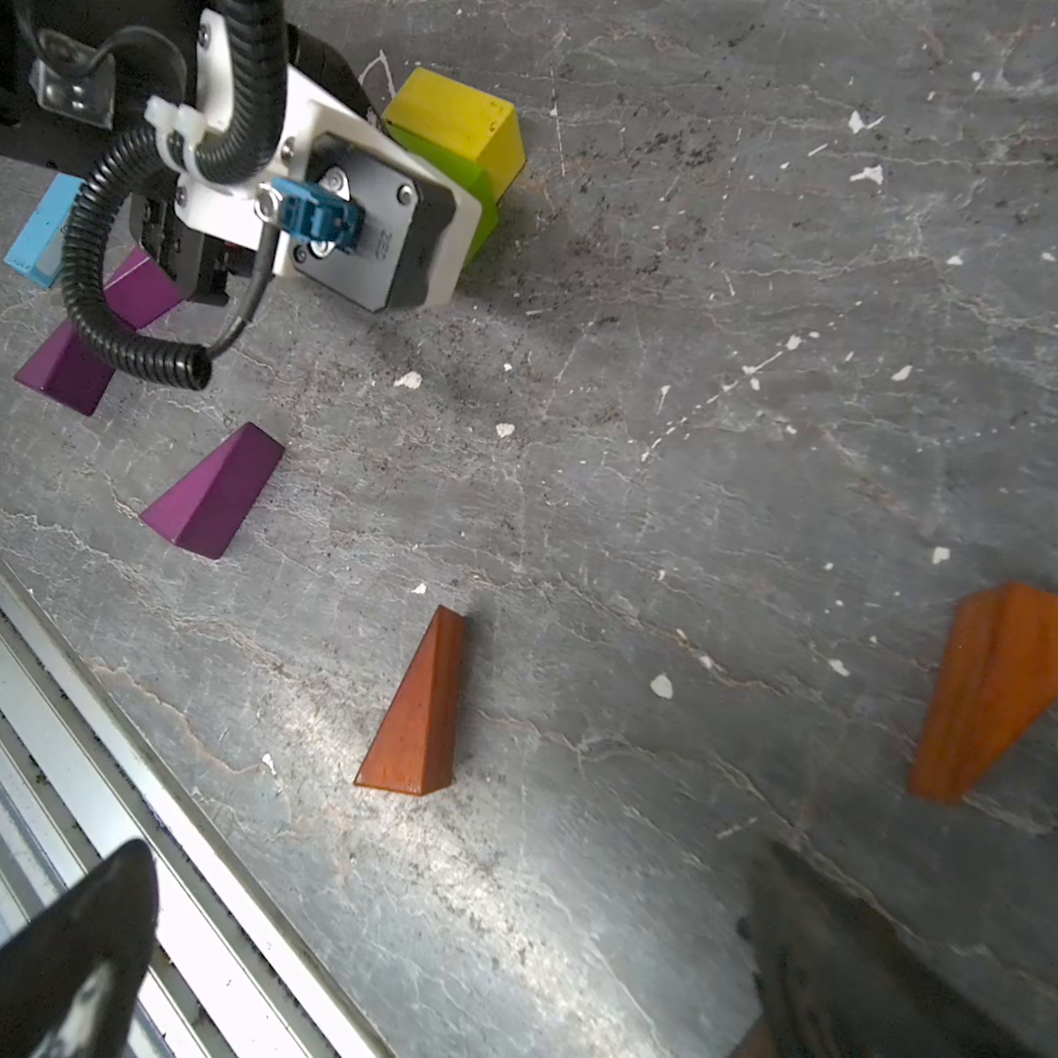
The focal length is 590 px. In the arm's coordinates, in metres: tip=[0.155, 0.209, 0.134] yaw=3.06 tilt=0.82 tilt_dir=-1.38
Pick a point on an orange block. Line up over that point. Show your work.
Orange block: pixel (1025, 640)
Where the gripper would land: (565, 796)
Error right in the picture ~ 0.127 m
Error up in the picture ~ 0.042 m
Picture right, in the arm's axes = (cos(yaw), sin(yaw)) = (cos(3.06), sin(3.06)) = (-0.997, 0.082)
Picture up, in the arm's axes = (-sin(yaw), cos(yaw)) = (-0.082, -0.997)
Move = error right * picture right + error up * picture up = 0.127 * (-0.997, 0.082) + 0.042 * (-0.082, -0.997) = (-0.130, -0.031) m
New position = tip + move = (0.155, 0.209) + (-0.130, -0.031) = (0.025, 0.178) m
Distance to move = sqrt((-0.130)**2 + (-0.031)**2) = 0.134 m
Lined up to begin with (within 0.02 m)? 0.134 >= 0.02, so no
